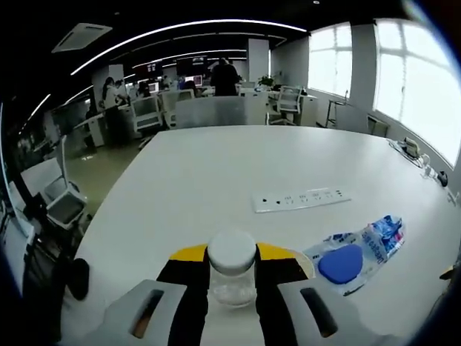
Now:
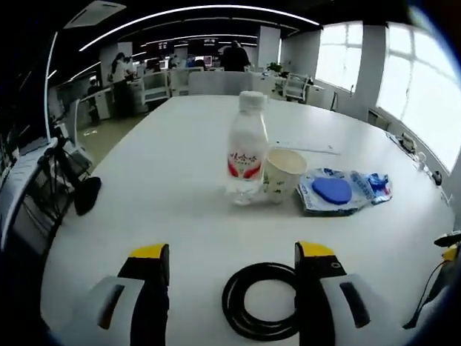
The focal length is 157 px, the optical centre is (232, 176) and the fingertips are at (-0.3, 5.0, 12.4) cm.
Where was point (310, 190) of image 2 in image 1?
[316, 273]
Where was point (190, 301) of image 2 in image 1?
out of view
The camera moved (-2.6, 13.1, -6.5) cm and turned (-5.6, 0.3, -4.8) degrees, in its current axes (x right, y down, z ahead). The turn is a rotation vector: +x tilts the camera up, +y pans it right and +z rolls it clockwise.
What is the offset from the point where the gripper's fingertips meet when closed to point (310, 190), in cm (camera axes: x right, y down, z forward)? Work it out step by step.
Same point in image 1: (316, 273)
Lens distortion: too large to triangulate
Depth by eye ≈ 28.1 cm
Right of the camera ≈ 15.3 cm
Down from the camera ≈ 2.7 cm
Offset = (right, down, depth) - fingertips = (15.3, 2.7, 28.1) - (-0.3, 5.0, 12.4) = (15.6, -2.3, 15.7) cm
Would closing now pinch that exact spot? no
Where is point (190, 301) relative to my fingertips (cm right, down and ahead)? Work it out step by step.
Same point in image 1: out of view, so can't triangulate
Depth by eye ≈ 13.9 cm
Right of the camera ≈ -5.0 cm
Down from the camera ≈ 15.0 cm
Offset = (right, down, depth) - fingertips = (-5.0, 15.0, 13.9) - (-0.3, 5.0, 12.4) = (-4.7, 10.0, 1.5) cm
Would closing now pinch that exact spot? no
